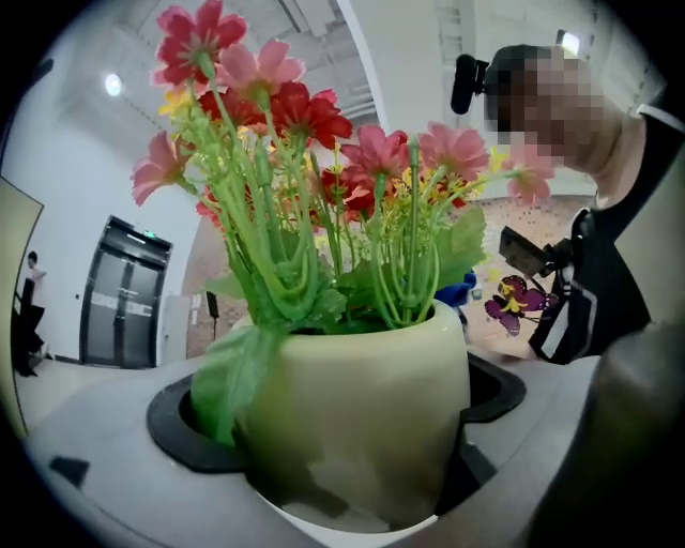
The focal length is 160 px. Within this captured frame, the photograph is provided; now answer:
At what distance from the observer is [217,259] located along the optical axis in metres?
2.838

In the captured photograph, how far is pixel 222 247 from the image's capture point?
2.899 meters

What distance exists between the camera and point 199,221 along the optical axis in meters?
3.933

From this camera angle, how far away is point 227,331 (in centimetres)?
217.2

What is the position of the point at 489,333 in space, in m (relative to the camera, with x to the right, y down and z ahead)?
(1.273, 0.546, 1.126)

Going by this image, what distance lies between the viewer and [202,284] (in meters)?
2.820

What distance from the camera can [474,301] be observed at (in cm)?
127.7

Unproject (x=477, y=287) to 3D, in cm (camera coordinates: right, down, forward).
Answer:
(123.3, 14.1, 129.1)

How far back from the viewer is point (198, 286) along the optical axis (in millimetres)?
2878

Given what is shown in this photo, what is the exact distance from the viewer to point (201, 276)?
9.608 ft

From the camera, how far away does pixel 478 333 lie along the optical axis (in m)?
1.174
